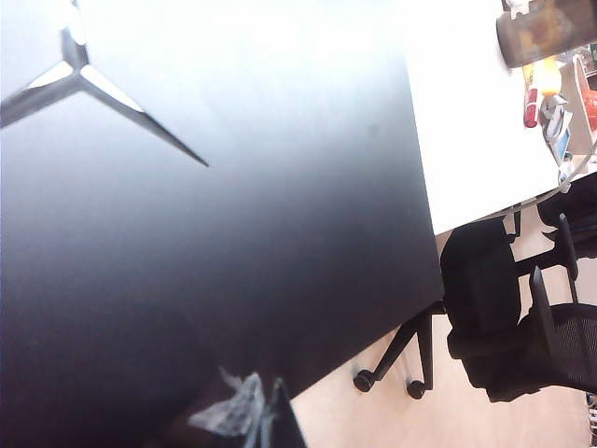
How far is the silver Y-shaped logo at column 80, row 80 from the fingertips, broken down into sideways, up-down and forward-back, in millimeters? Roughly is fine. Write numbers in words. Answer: Left by forty-four millimetres, up by sixty millimetres, forward by thirty-eight millimetres
